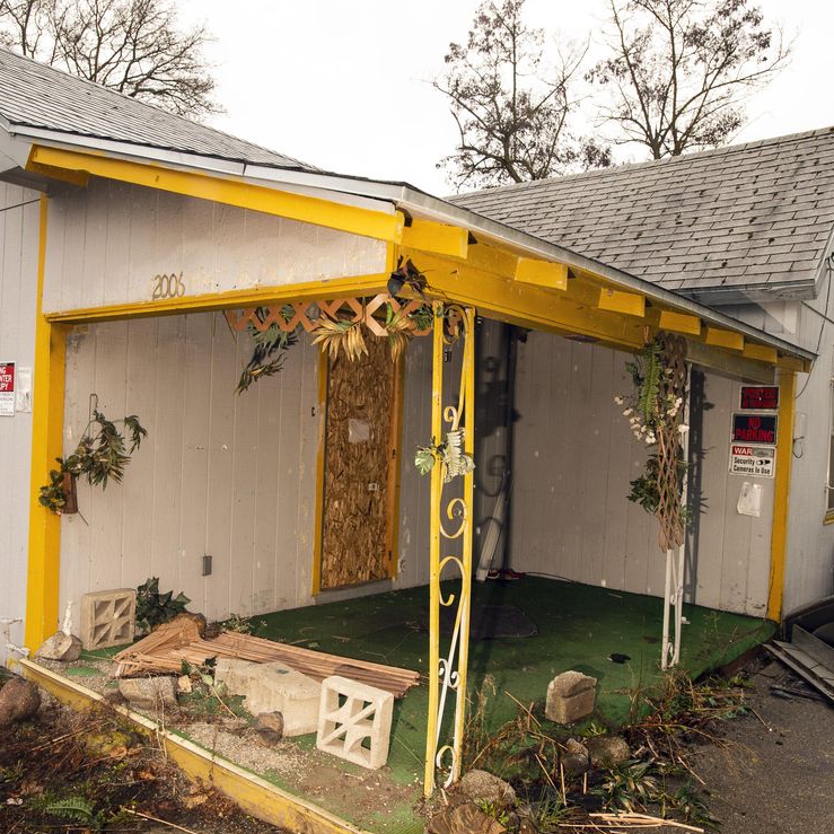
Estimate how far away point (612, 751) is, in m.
4.10
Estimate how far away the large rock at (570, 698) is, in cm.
427.3
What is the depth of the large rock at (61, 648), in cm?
478.9
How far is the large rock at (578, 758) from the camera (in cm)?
397.9
